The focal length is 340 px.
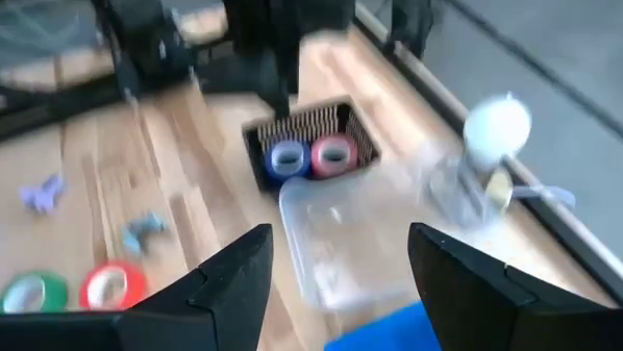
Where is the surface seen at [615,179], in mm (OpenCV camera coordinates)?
(1246, 17, 1365)

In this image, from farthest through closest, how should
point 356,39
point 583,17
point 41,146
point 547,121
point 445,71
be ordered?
point 583,17, point 445,71, point 547,121, point 356,39, point 41,146

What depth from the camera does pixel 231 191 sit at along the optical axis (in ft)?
1.519

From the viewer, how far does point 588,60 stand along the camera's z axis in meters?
1.747

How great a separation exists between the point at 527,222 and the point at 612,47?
6.780 ft

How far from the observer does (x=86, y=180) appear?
1.592 feet

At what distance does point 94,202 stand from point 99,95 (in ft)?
0.641

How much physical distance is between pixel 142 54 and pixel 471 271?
586 mm

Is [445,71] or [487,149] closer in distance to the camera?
[487,149]

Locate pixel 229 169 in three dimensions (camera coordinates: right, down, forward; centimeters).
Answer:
(-11.6, -0.9, 48.3)

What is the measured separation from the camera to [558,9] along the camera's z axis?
6.522 feet

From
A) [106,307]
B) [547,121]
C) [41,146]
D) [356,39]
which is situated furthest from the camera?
[547,121]

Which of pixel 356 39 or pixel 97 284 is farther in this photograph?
pixel 356 39

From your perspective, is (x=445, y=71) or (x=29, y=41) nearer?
(x=445, y=71)

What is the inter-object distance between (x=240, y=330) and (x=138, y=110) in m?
0.570

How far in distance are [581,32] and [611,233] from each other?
4.117 ft

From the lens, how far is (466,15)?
6.594ft

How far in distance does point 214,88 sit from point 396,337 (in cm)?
27.0

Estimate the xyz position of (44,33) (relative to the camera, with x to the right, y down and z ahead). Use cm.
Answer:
(-161.3, -85.5, 204.6)

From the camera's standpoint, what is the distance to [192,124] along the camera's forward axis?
53.2 cm

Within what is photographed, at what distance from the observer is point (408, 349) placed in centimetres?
31.5

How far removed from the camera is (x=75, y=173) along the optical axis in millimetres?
494

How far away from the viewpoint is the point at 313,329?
1.193 ft
